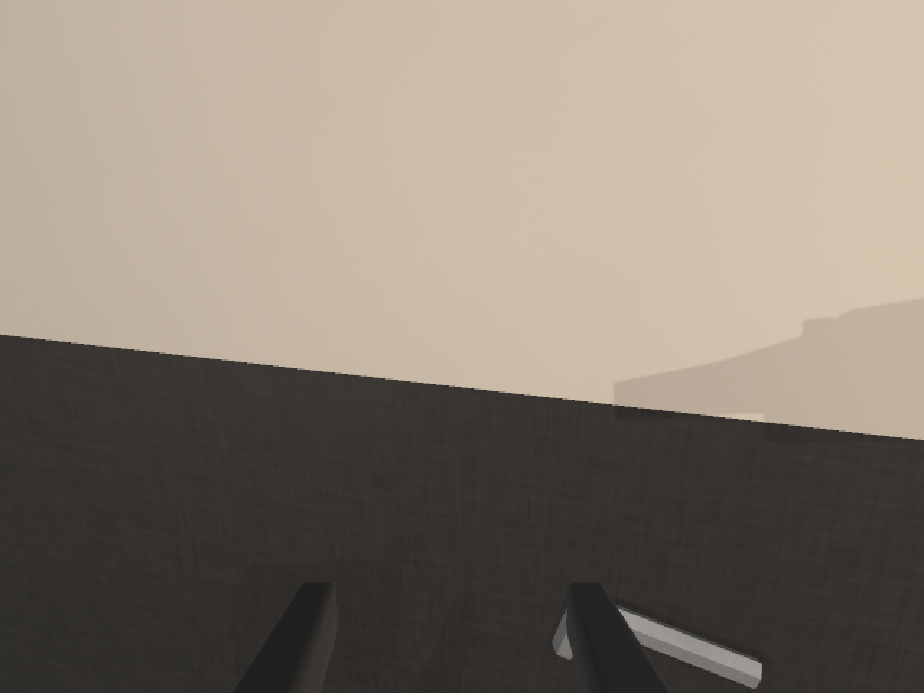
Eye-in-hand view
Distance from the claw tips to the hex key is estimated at 109 mm.
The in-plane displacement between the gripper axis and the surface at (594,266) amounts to 36 mm to the right and 53 mm up.
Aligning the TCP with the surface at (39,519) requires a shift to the left.
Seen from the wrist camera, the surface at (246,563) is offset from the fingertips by 76 mm to the left.
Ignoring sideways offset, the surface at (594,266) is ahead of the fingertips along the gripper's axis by 63 mm.
